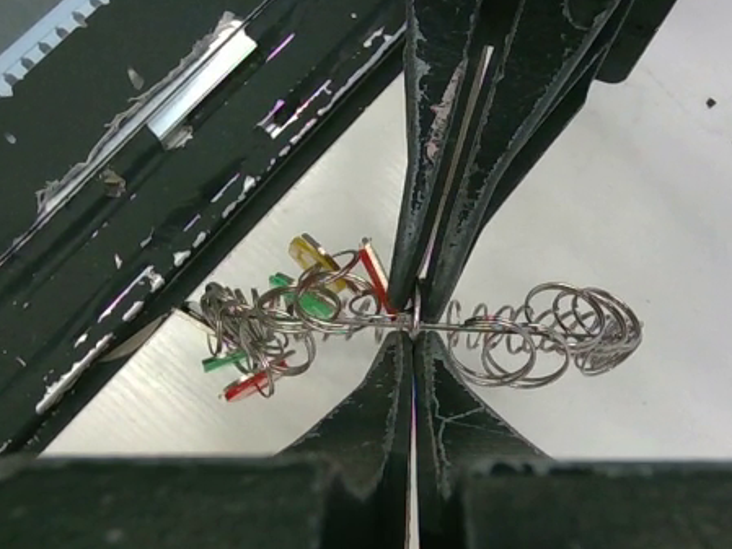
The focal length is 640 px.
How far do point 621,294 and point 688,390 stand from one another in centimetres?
7.0

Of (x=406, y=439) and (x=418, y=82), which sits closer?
(x=406, y=439)

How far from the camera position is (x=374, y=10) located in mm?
342

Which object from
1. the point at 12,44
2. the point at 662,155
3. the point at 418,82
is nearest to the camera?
the point at 418,82

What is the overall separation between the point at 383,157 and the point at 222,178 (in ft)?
0.274

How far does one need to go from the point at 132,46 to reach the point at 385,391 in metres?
0.281

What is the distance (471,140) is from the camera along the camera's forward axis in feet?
0.417

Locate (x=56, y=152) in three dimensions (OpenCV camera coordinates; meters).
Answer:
(-0.145, -0.058, 0.312)

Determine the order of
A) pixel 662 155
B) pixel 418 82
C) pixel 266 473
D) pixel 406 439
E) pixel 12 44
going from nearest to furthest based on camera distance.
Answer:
pixel 266 473, pixel 406 439, pixel 418 82, pixel 12 44, pixel 662 155

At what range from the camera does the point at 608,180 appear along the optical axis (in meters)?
0.357

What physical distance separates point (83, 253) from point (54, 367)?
55mm

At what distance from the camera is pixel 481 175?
0.427ft

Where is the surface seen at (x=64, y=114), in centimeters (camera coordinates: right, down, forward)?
(-14.3, -7.6, 31.4)

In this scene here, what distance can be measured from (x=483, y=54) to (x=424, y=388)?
0.064 metres

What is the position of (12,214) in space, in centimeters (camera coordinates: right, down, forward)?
(-16.3, -2.8, 30.8)

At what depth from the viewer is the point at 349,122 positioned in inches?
13.31

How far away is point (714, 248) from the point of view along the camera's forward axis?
0.363 meters

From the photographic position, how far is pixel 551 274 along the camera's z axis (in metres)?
0.348

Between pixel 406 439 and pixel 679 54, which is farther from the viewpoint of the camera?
pixel 679 54

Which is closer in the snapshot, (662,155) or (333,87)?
(333,87)

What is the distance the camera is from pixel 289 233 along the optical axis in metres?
0.331

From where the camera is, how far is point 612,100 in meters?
0.361

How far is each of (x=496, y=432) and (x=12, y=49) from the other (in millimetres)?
321
